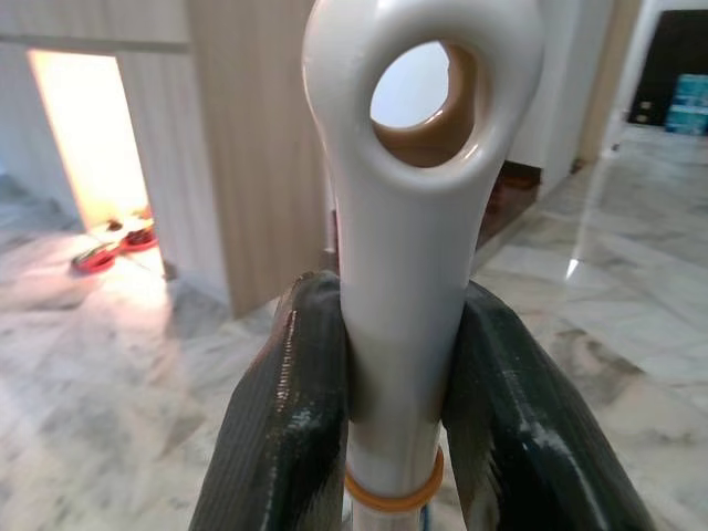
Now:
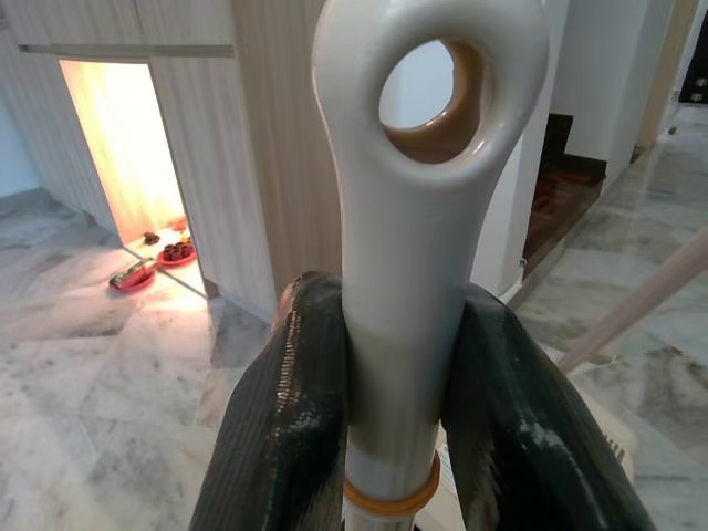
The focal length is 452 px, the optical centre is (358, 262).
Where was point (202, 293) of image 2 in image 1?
[162, 275]
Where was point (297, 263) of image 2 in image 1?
[247, 244]
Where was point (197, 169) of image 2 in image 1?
[156, 156]
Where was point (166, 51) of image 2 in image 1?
[130, 46]
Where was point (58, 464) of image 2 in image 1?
[11, 417]
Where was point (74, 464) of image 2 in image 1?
[27, 417]
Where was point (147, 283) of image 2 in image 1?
[108, 265]
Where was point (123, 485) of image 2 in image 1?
[73, 434]
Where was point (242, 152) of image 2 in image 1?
[196, 139]
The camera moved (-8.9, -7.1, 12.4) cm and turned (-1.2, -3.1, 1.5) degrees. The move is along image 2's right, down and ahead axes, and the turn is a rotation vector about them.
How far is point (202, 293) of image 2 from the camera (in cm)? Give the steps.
In image 1: (162, 275)
Lens distortion: small
Without the rotation = (162, 275) rotated by (1.2, 3.1, -1.5) degrees = (191, 270)
Shift in y = 270 − 293 = -23 px
Pixels from centre = 270 − 262 = 8 px
Depth = (focal length × move down − pixels from centre × move ahead) ÷ shift = (452 × (-7.1) − 8 × 12.4) ÷ (-23) = (-3209.2 − 99.2) ÷ (-23) = -3308.4 ÷ (-23) = 143.8 cm
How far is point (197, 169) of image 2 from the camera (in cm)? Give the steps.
In image 1: (156, 156)
Lens distortion: small
Without the rotation = (156, 156) rotated by (1.2, 3.1, -1.5) degrees = (181, 153)
Shift in x = 181 − 197 = -16 px
Pixels from centre = 181 − 358 = -177 px
Depth = (focal length × move right − pixels from centre × move ahead) ÷ shift = (452 × (-8.9) − (-177) × 12.4) ÷ (-16) = (-4022.8 − (-2194.8)) ÷ (-16) = -1828 ÷ (-16) = 114.2 cm
